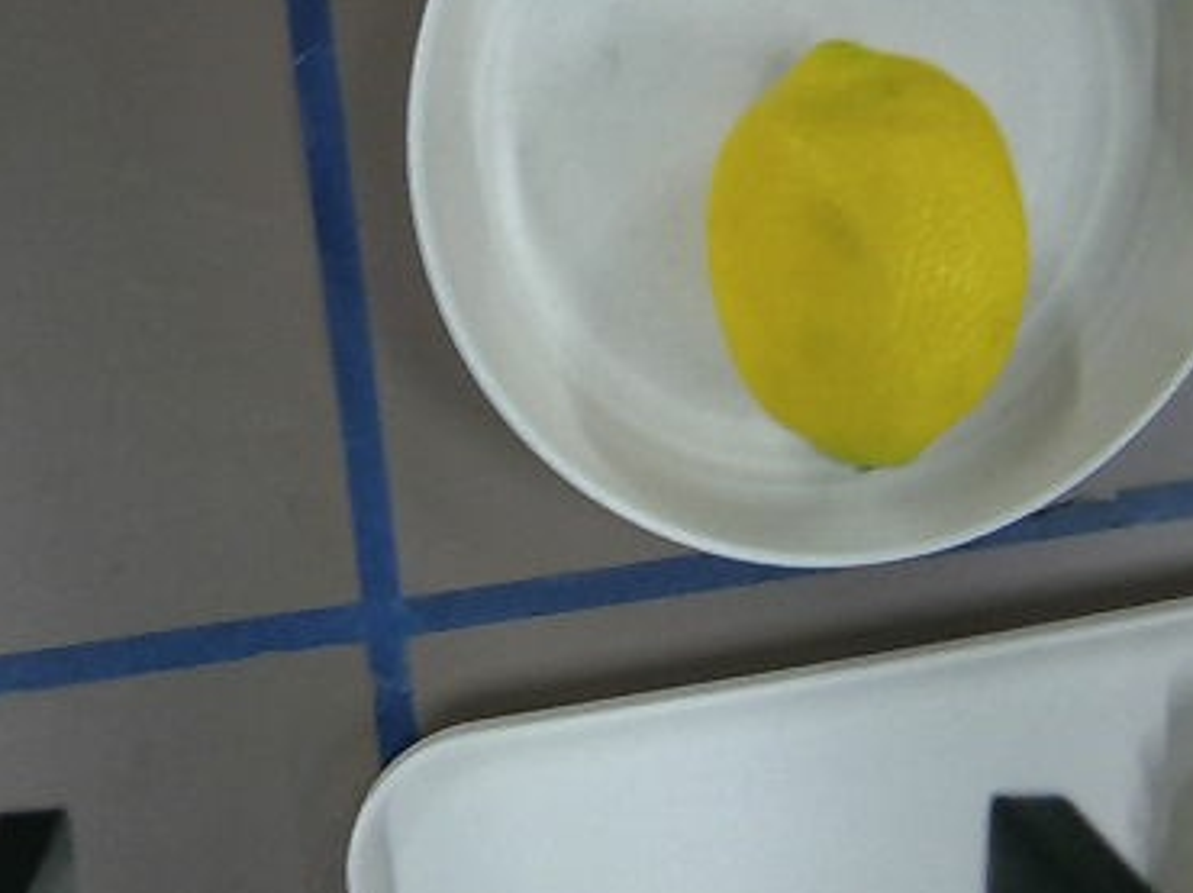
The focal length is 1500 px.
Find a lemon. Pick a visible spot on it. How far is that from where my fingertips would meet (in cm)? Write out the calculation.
Where the fingertips would meet: at (519, 836), depth ≈ 16.0 cm
Lemon: at (872, 256), depth ≈ 29.1 cm
Forward = object depth - fingertip depth = 29.1 - 16.0 = 13.1 cm
Right of the fingertips ≈ 7.8 cm
Down from the fingertips ≈ -6.5 cm
Total distance = √(forward² + right² + down²) = √(13.1² + 7.8² + (-6.5)²) = 16.6 cm
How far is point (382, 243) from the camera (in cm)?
34.9
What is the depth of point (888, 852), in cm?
38.5
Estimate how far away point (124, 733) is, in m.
0.363
